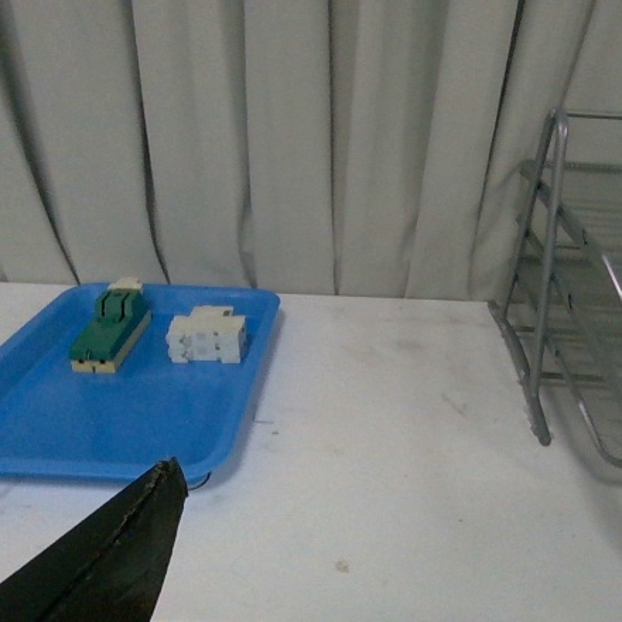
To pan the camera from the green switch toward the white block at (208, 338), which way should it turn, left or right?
right
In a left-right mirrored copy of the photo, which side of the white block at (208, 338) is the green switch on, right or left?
right
